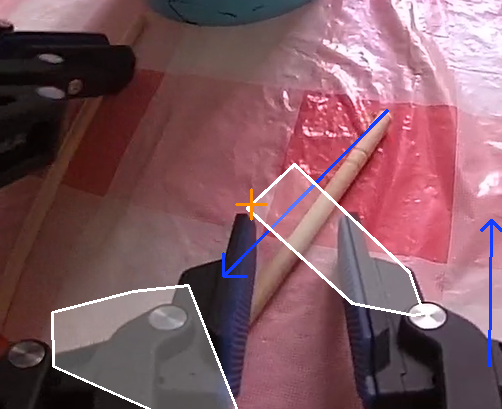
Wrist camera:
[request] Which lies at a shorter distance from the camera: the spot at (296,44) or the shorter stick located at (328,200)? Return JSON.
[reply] {"value": "shorter stick located at (328,200)"}
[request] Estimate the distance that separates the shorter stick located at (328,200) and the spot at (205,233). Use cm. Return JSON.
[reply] {"value_cm": 3.8}
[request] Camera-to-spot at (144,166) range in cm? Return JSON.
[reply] {"value_cm": 15.5}
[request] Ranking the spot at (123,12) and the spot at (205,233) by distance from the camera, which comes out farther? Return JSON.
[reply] {"value": "spot at (123,12)"}
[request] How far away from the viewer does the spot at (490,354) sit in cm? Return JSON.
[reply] {"value_cm": 7.1}
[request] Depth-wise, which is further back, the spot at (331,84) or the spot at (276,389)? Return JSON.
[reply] {"value": "spot at (331,84)"}
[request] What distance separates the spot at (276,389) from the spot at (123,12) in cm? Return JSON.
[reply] {"value_cm": 17.1}
